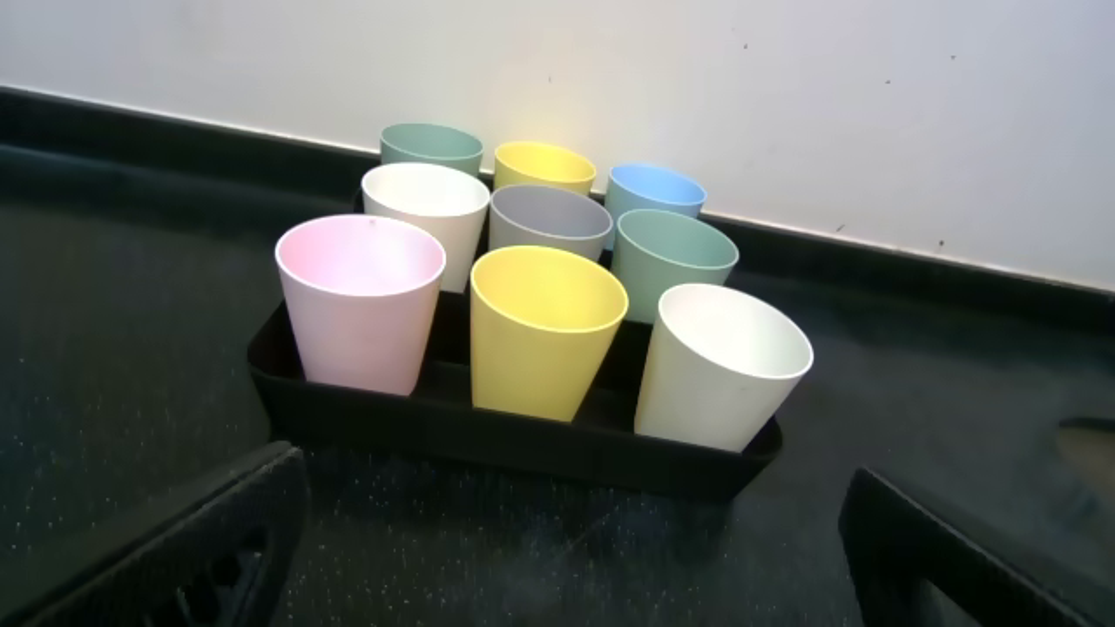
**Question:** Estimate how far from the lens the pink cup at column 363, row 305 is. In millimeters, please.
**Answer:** 241 millimeters

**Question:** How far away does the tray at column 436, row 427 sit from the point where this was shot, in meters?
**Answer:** 0.269 meters

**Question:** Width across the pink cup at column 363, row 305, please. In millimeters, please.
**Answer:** 66 millimeters

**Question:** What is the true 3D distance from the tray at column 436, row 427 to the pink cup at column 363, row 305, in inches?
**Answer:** 2.7 inches

